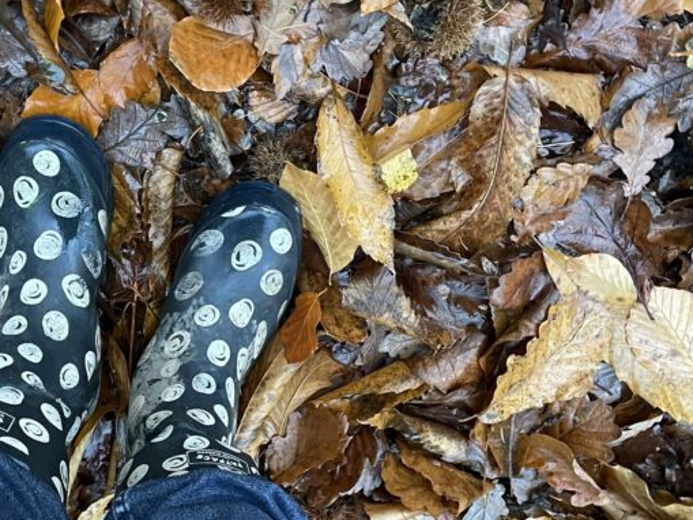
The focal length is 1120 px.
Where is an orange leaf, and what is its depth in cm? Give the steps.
Pixel: (98, 89)
Endpoints: (22, 116), (153, 64)
Size in the image = √((153 - 22)² + (116 - 64)²) = 141 px
Real size ≈ 10.5 cm
Distance = focal length · real size / size in the image = 1120 · 10.5 / 141 = 83.4 cm
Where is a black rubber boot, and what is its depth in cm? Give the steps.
Pixel: (41, 297)
Endpoints: (25, 463), (57, 117)
Size in the image = √((57 - 25)² + (463 - 117)²) = 347 px
Real size ≈ 26.0 cm
Distance = focal length · real size / size in the image = 1120 · 26.0 / 347 = 83.9 cm
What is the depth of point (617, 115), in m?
0.834
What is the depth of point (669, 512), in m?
0.867
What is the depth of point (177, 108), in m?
0.841
